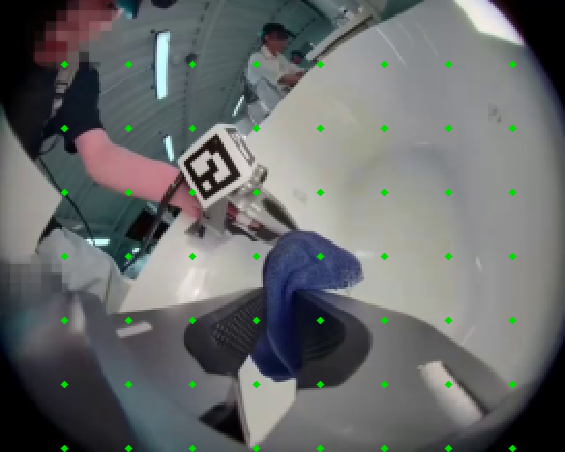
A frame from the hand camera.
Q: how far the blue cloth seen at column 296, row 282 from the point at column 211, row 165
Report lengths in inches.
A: 5.5
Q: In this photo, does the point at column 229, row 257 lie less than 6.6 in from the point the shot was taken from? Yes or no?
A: no
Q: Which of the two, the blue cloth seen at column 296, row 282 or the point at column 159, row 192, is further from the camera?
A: point at column 159, row 192
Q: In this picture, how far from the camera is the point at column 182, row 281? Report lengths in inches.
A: 7.4
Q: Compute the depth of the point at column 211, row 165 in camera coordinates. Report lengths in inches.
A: 4.7
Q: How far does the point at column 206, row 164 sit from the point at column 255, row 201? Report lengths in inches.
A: 2.8
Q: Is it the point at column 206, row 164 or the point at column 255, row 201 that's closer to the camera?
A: point at column 206, row 164
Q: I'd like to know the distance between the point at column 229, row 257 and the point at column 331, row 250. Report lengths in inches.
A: 8.4
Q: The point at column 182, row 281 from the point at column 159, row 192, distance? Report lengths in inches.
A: 5.9
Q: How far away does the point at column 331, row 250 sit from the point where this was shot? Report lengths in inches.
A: 4.5
